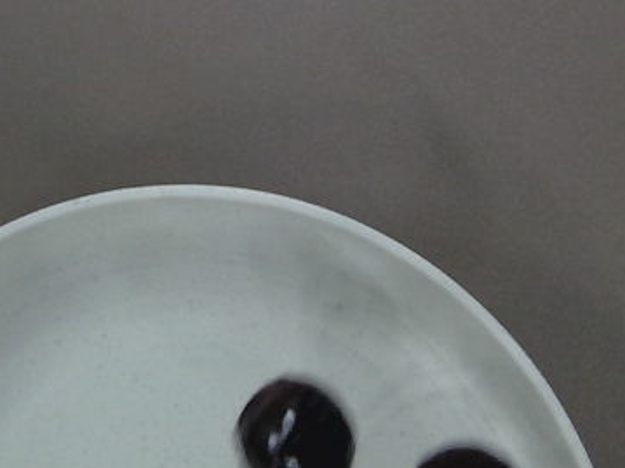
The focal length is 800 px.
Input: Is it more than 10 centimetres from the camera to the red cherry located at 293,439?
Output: yes
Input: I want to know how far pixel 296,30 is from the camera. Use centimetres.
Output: around 22.3 centimetres
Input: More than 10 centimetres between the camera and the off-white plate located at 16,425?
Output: yes
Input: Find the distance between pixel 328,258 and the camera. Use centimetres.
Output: around 19.8 centimetres
